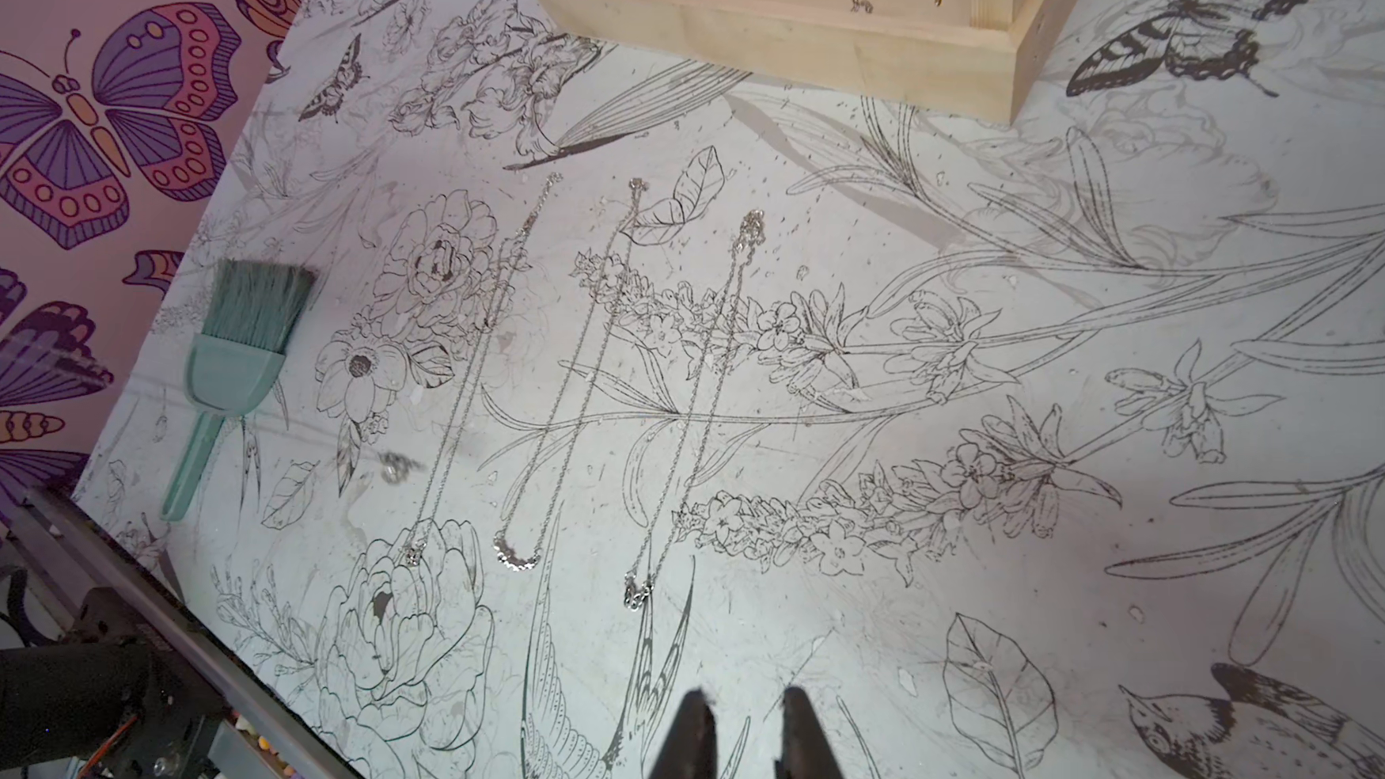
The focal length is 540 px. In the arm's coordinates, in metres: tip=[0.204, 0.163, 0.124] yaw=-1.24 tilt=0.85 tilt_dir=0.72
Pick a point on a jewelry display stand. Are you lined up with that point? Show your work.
Jewelry display stand: at (835, 19)
Going straight down, the gripper lands at: (867, 661)
Error right in the picture ≈ 0.010 m, after correcting for the viewing angle (in raw pixels, the point is left of the landing spot)
Error up in the picture ≈ 0.241 m
Picture right, in the arm's axes = (cos(yaw), sin(yaw)) = (cos(-1.24), sin(-1.24)) = (0.325, -0.946)
Picture up, in the arm's axes = (-sin(yaw), cos(yaw)) = (0.946, 0.325)
Move = error right * picture right + error up * picture up = 0.010 * (0.325, -0.946) + 0.241 * (0.946, 0.325) = (0.231, 0.069) m
New position = tip + move = (0.204, 0.163) + (0.231, 0.069) = (0.435, 0.232) m
Length of the move = sqrt(0.231^2 + 0.069^2) = 0.241 m
Lined up (within 0.02 m)? 0.241 >= 0.02, so no
